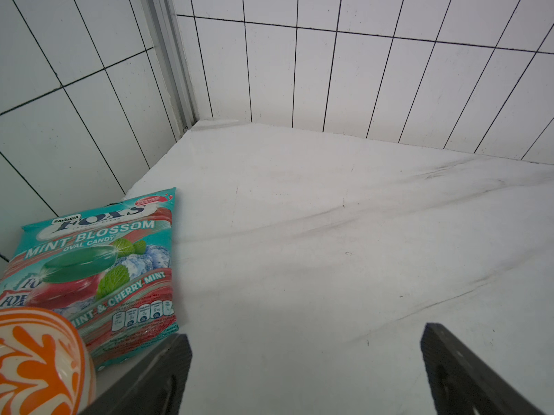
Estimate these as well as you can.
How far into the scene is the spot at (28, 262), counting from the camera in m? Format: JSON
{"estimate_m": 0.205}
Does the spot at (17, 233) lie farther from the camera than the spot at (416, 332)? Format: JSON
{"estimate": true}
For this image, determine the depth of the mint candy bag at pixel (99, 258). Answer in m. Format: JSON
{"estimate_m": 0.210}
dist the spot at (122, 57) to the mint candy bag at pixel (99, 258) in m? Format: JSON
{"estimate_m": 0.276}
